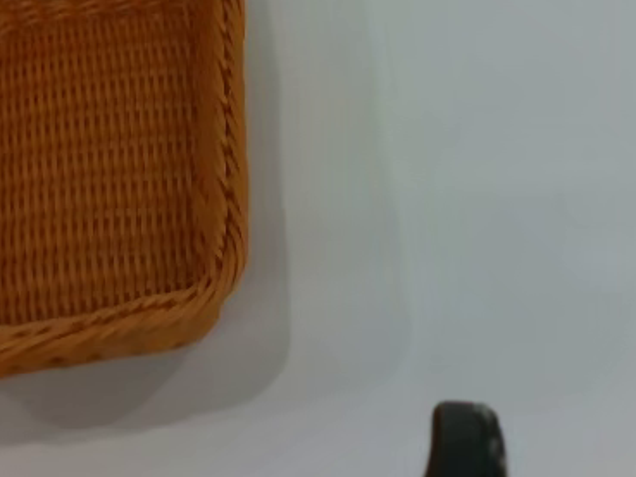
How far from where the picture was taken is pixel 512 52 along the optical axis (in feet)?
1.89

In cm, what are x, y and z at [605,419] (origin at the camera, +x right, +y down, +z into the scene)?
(12.9, 8.1, 47.4)

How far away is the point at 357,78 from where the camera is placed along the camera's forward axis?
578mm

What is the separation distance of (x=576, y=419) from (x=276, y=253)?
16.6cm

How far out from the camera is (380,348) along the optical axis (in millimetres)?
501

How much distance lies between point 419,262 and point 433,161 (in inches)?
2.37

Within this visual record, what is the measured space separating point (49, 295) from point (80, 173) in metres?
0.07

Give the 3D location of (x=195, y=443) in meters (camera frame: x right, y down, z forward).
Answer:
(-0.056, 0.094, 0.490)

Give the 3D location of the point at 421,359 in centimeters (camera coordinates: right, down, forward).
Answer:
(4.9, 5.7, 49.6)

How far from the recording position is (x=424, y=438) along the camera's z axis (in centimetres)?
47.9

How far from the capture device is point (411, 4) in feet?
1.97

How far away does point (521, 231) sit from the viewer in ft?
1.71

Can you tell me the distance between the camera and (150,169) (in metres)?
0.57

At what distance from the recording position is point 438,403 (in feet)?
1.59

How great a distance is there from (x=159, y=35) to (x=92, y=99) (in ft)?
0.19

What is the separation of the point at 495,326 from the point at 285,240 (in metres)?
0.12

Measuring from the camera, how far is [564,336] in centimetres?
49.4

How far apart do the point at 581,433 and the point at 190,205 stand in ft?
0.75
